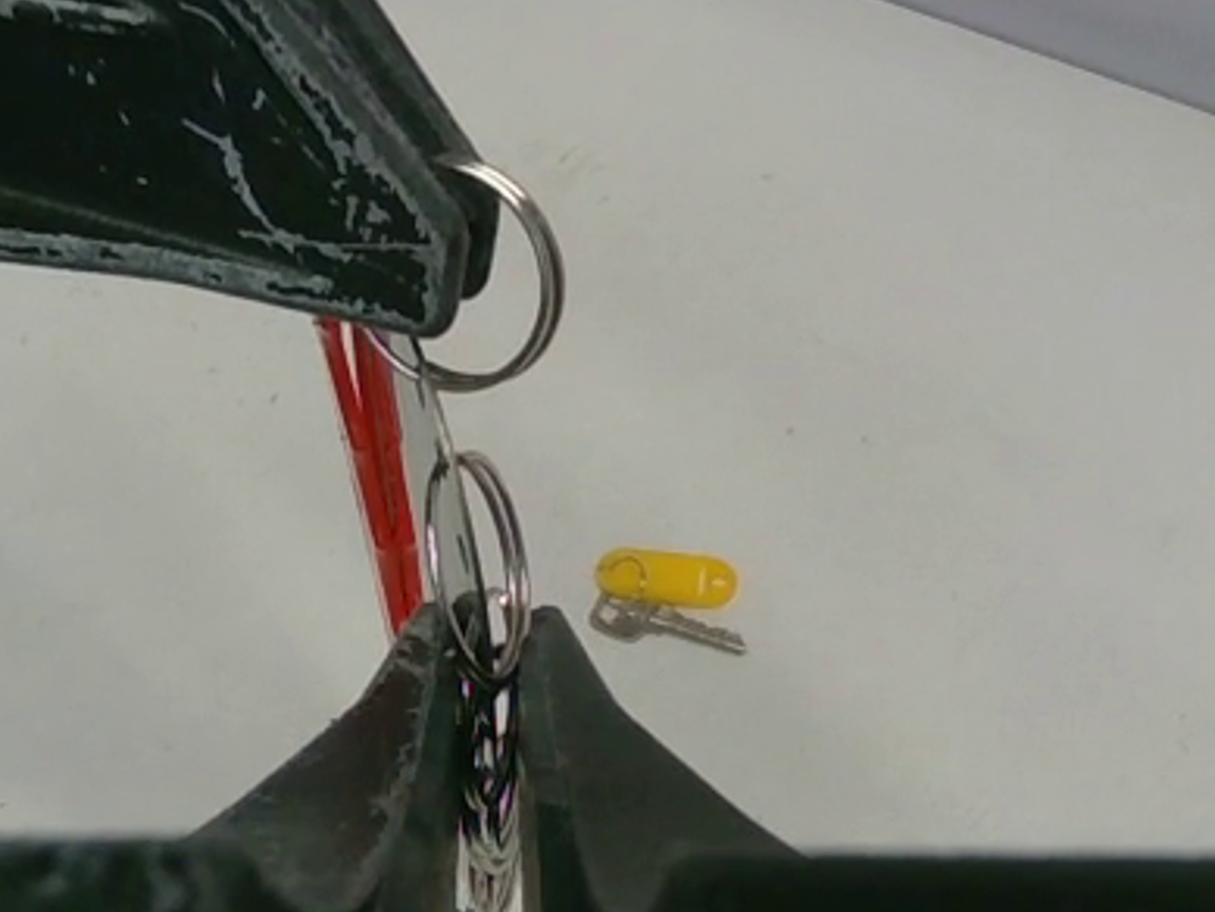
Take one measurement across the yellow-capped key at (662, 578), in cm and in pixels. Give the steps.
Actual span: about 4.7 cm
Edges: (597, 572), (734, 585)
Span in pixels = sqrt((734 - 597)^2 + (585 - 572)^2) = 138 px
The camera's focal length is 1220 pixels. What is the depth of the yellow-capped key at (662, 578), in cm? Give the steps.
Distance = focal length * actual span / span in pixels = 1220 * 4.7 / 138 = 41.6 cm
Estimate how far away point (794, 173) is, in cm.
58.1
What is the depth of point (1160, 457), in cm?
44.3
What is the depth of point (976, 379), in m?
0.479
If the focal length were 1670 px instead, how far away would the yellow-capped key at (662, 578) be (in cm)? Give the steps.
Distance = focal length * actual span / span in pixels = 1670 * 4.7 / 138 = 56.9 cm
